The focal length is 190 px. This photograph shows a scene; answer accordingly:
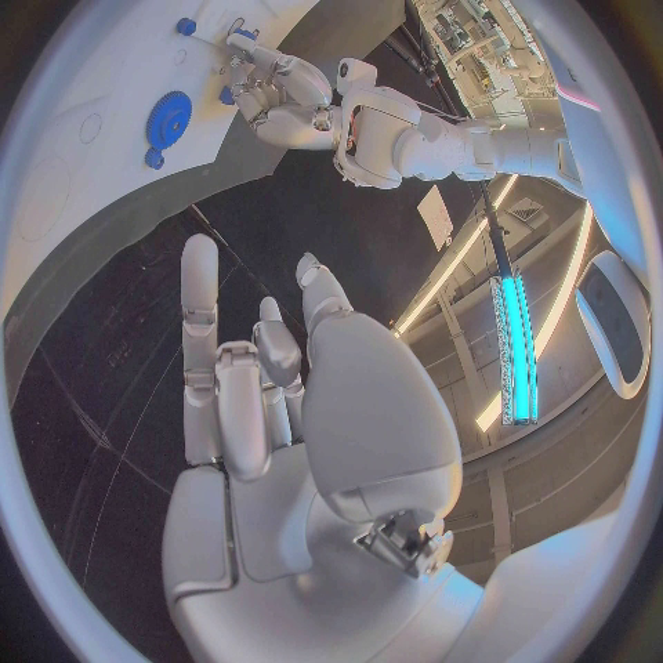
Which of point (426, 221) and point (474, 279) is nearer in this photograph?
point (426, 221)

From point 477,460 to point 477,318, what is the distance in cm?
192.2

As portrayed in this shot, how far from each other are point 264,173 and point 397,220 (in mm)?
812

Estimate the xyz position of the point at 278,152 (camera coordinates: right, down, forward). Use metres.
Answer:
(-0.166, -0.507, 0.536)

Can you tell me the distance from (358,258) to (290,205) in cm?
47.3

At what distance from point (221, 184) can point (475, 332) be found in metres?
3.144

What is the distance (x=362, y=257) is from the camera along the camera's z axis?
1.102 metres

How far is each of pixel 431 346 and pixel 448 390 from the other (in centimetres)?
61.8

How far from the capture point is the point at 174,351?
0.607 metres

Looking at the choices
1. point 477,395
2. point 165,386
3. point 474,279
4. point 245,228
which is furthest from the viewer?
point 474,279

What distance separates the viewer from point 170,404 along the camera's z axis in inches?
21.66

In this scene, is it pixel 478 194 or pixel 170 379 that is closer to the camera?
pixel 170 379

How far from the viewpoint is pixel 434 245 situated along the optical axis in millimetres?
1125

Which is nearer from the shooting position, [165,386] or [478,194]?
[165,386]

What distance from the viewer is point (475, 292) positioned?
2.483 meters

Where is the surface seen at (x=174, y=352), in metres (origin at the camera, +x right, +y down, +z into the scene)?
(-0.606, 0.072, 0.607)

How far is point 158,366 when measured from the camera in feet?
1.768

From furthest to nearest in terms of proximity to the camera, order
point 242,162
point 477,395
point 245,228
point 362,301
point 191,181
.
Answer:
point 477,395 → point 362,301 → point 245,228 → point 242,162 → point 191,181

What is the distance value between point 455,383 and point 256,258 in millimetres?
2911

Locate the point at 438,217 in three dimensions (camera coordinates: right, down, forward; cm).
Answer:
(77.5, -62.0, 104.8)

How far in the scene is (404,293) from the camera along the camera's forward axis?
125.0 centimetres

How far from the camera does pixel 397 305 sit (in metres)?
1.284

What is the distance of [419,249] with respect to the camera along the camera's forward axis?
1.124 metres
